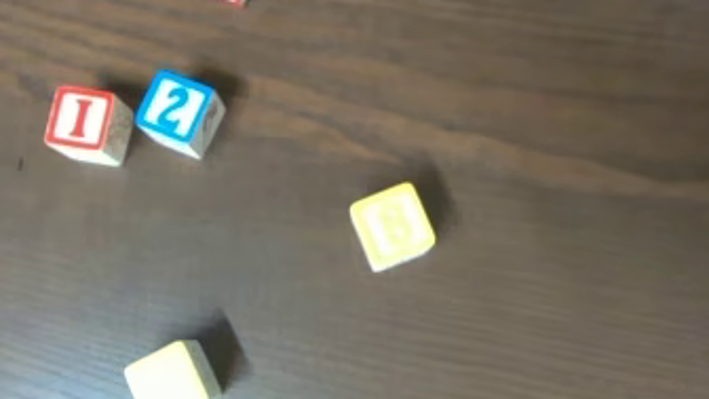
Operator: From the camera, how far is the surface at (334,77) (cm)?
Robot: around 35 cm
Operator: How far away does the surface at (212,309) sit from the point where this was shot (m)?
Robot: around 0.33 m
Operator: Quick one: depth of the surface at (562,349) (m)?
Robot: around 0.32 m
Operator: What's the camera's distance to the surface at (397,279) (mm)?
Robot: around 328 mm
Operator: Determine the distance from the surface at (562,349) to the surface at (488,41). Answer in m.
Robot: around 0.15 m
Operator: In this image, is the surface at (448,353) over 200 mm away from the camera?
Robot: yes
